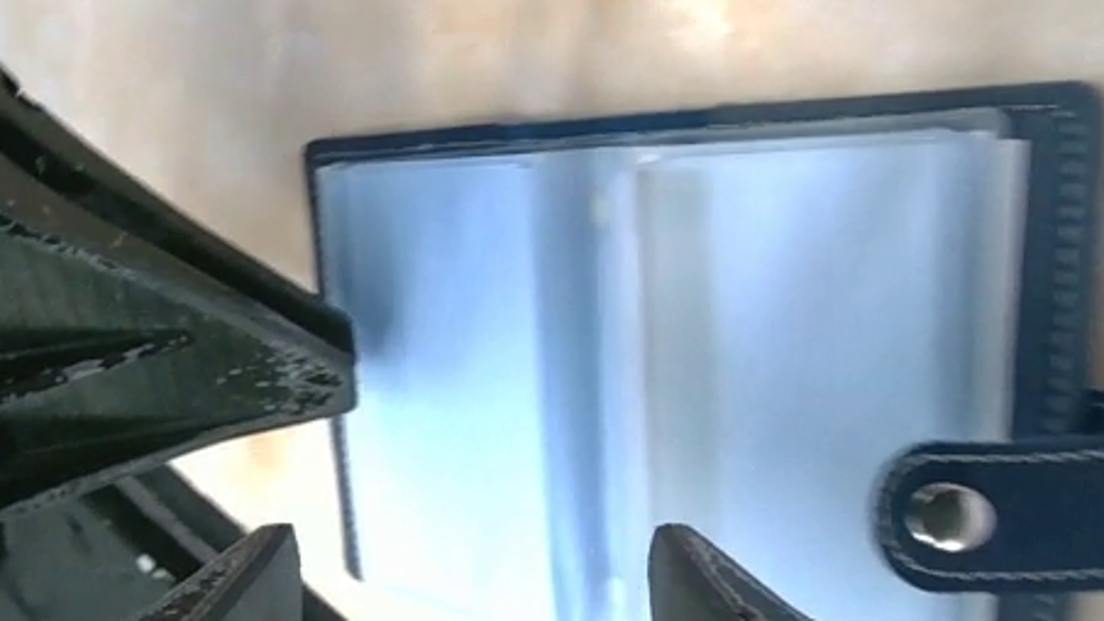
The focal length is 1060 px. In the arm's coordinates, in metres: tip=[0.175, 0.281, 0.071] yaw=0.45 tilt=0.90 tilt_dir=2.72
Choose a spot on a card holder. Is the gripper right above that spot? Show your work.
Card holder: at (719, 319)
Where the gripper would land: (651, 468)
Offset right in the picture ≈ 0.012 m
Offset up in the picture ≈ 0.027 m
Picture right, in the arm's axes = (cos(yaw), sin(yaw)) = (cos(0.45), sin(0.45)) = (0.900, 0.435)
Picture up, in the arm's axes = (-sin(yaw), cos(yaw)) = (-0.435, 0.900)
Move = offset right · picture right + offset up · picture up = 0.012 · (0.900, 0.435) + 0.027 · (-0.435, 0.900) = (-0.001, 0.030) m
Target = tip + move = (0.175, 0.281) + (-0.001, 0.030) = (0.174, 0.311) m
Length of the move = √((-0.001)² + 0.030²) = 0.030 m
Lined up (within 0.02 m)? 0.030 ≥ 0.02, so no
